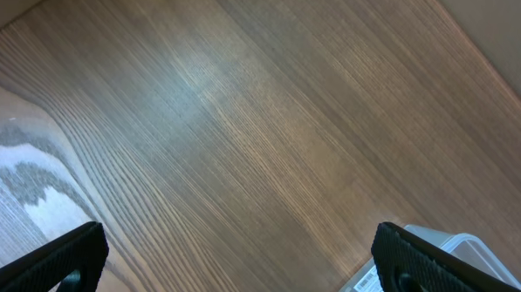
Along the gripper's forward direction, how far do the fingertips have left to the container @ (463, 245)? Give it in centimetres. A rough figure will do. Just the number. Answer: 17
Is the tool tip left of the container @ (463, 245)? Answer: Yes
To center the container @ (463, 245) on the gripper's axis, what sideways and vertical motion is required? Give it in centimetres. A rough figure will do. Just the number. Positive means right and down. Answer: 26, 19
